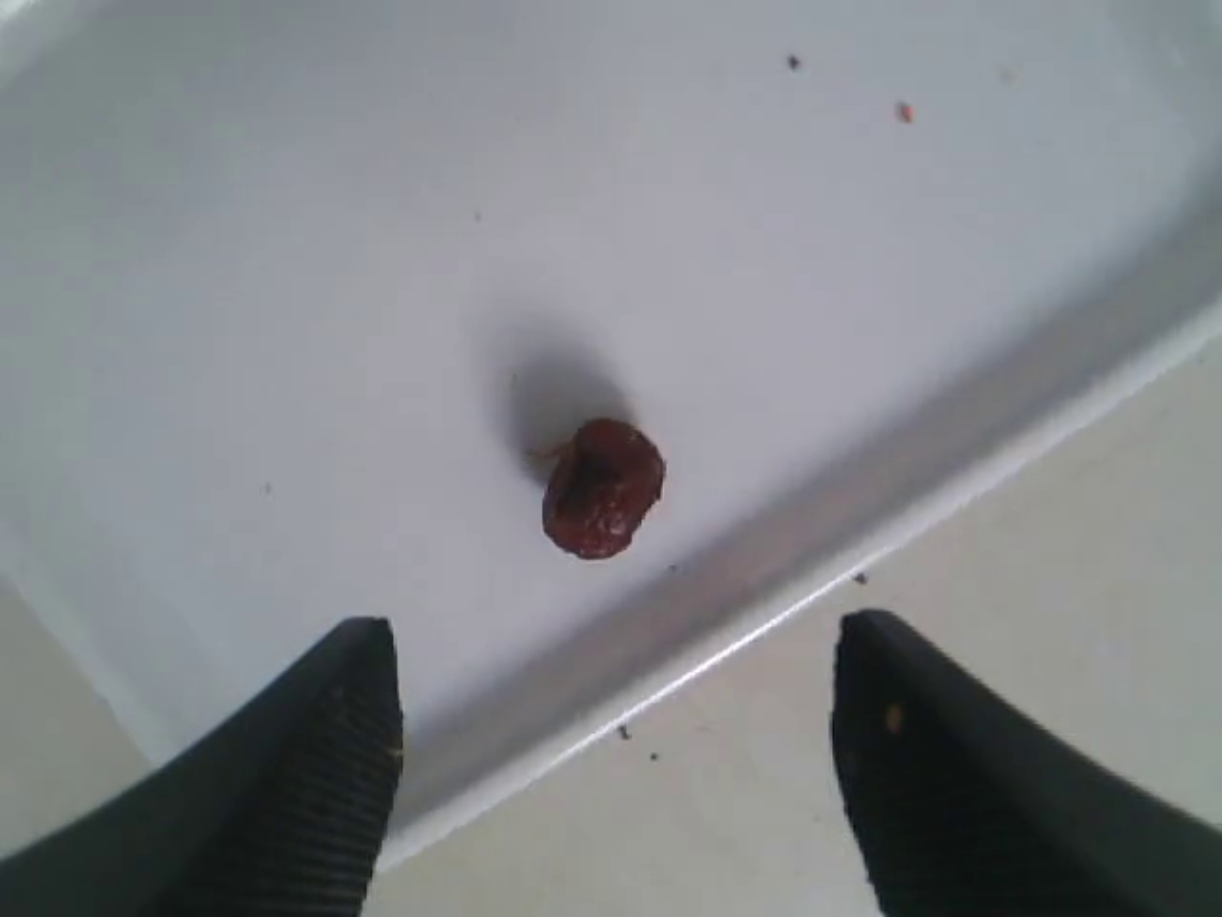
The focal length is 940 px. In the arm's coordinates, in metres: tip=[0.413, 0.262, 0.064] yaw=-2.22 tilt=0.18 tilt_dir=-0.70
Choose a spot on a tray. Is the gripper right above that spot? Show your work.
Tray: pixel (337, 253)
Where the gripper would land: (607, 544)
Offset right in the picture ≈ -0.055 m
Offset up in the picture ≈ 0.054 m
Picture right, in the arm's axes = (cos(yaw), sin(yaw)) = (cos(-2.22), sin(-2.22)) = (-0.605, -0.797)
Picture up, in the arm's axes = (-sin(yaw), cos(yaw)) = (0.797, -0.605)
Move = offset right * picture right + offset up * picture up = -0.055 * (-0.605, -0.797) + 0.054 * (0.797, -0.605) = (0.076, 0.011) m
Goal = tip + move = (0.413, 0.262) + (0.076, 0.011) = (0.489, 0.273) m
Length of the move = sqrt(0.076^2 + 0.011^2) = 0.077 m
Lined up (within 0.02 m)? 0.077 >= 0.02, so no
